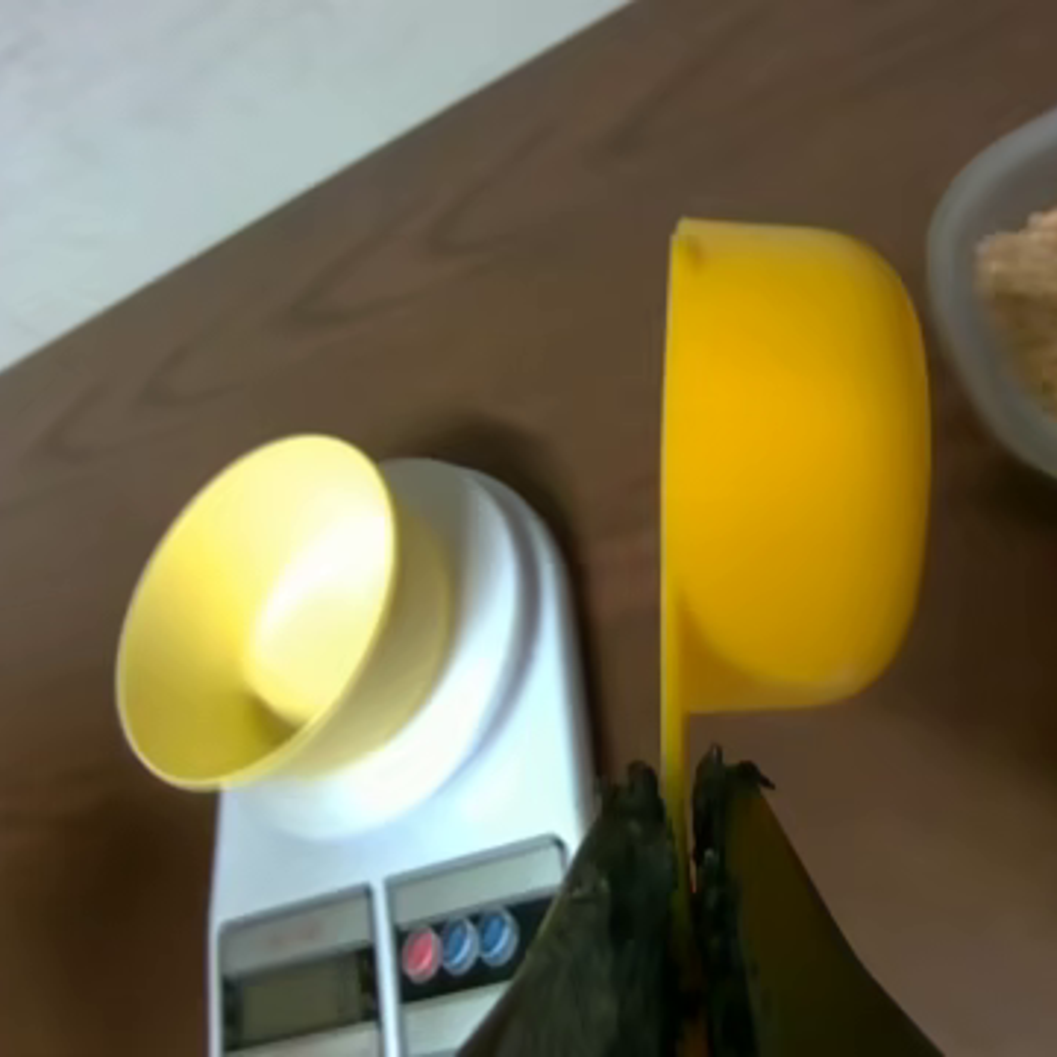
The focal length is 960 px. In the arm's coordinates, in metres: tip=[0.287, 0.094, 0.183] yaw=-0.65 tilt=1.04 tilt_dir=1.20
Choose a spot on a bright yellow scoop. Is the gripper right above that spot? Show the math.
Bright yellow scoop: at (794, 421)
Going straight down, the gripper lands at: (974, 1012)
Error right in the picture: about 0.023 m (measured in the arm's xy plane; from this camera angle, the point appears left of the landing spot)
Error up in the picture: about 0.040 m
Picture right, in the arm's axes = (cos(yaw), sin(yaw)) = (cos(-0.65), sin(-0.65)) = (0.796, -0.605)
Picture up, in the arm's axes = (-sin(yaw), cos(yaw)) = (0.605, 0.796)
Move = error right * picture right + error up * picture up = 0.023 * (0.796, -0.605) + 0.040 * (0.605, 0.796) = (0.043, 0.018) m
New position = tip + move = (0.287, 0.094) + (0.043, 0.018) = (0.330, 0.112) m
Length of the move = sqrt(0.043^2 + 0.018^2) = 0.047 m
Lined up (within 0.02 m)? 0.047 >= 0.02, so no
